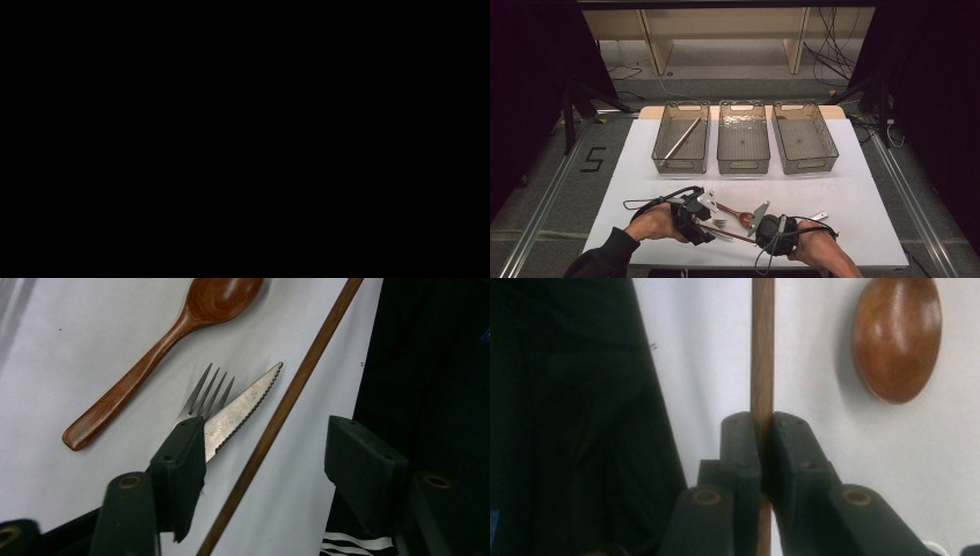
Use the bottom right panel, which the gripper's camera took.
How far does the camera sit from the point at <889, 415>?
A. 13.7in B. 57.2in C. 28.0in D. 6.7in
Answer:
D.
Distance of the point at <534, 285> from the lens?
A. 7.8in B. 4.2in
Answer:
A.
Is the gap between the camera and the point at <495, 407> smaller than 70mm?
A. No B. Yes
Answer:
A.
